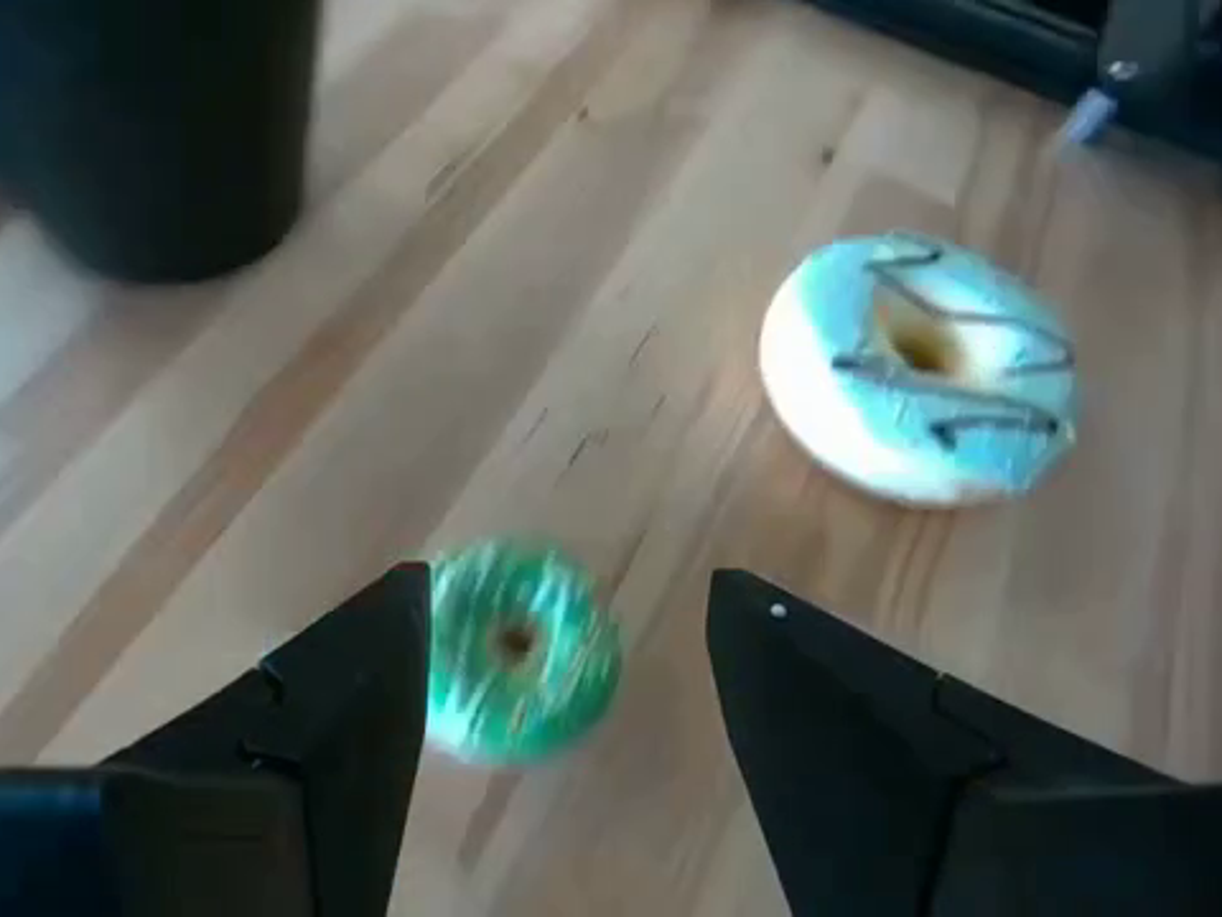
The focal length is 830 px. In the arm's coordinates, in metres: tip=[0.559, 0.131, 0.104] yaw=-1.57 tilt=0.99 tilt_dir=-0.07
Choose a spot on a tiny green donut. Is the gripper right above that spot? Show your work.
Tiny green donut: at (512, 653)
Where the gripper would land: (519, 791)
Gap right in the picture ≈ -0.003 m
Gap up in the picture ≈ 0.024 m
Picture right, in the arm's axes = (cos(yaw), sin(yaw)) = (cos(-1.57), sin(-1.57)) = (0.001, -1.000)
Picture up, in the arm's axes = (-sin(yaw), cos(yaw)) = (1.000, 0.001)
Move = gap right · picture right + gap up · picture up = -0.003 · (0.001, -1.000) + 0.024 · (1.000, 0.001) = (0.024, 0.003) m
New position = tip + move = (0.559, 0.131) + (0.024, 0.003) = (0.583, 0.134) m
Distance to move = √(0.024² + 0.003²) = 0.024 m
Lined up (within 0.02 m)? 0.024 ≥ 0.02, so no
